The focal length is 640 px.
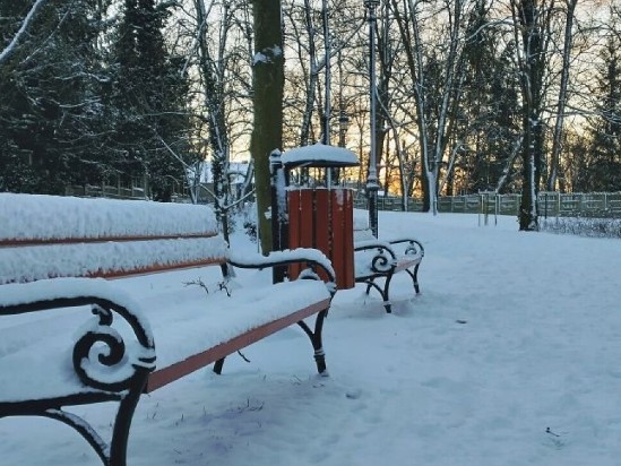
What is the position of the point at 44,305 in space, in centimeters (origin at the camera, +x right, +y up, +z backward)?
(-80, -22, -196)

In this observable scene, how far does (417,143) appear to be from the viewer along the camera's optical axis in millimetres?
38273

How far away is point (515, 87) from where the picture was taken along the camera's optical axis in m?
32.2

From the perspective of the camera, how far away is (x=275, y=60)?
7.46 meters

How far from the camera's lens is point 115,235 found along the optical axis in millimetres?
3067

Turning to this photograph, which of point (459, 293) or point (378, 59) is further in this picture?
point (378, 59)

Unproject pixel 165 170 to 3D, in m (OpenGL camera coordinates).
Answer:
(-5.21, 2.26, -23.21)

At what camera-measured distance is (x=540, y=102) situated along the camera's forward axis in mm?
19398

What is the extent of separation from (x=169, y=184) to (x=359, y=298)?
17928 millimetres

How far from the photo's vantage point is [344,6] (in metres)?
19.4

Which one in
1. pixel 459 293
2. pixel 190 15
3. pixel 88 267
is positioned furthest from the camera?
pixel 190 15

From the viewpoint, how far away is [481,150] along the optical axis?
40.7 m

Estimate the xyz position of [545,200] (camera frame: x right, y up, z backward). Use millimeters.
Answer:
(10674, 1462, -28393)

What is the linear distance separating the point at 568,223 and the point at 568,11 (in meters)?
7.21

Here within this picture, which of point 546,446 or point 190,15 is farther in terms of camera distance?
point 190,15

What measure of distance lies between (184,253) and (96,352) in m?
1.47

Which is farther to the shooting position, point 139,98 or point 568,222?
point 568,222

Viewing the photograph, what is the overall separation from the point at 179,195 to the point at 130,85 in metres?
10.5

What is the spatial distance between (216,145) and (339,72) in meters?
16.7

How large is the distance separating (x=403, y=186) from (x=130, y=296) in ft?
108

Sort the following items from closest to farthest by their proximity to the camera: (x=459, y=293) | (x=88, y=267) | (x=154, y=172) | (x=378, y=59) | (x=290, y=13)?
(x=88, y=267) → (x=459, y=293) → (x=290, y=13) → (x=154, y=172) → (x=378, y=59)

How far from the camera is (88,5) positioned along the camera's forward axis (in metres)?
11.1

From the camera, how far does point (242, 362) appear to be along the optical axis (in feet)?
14.7
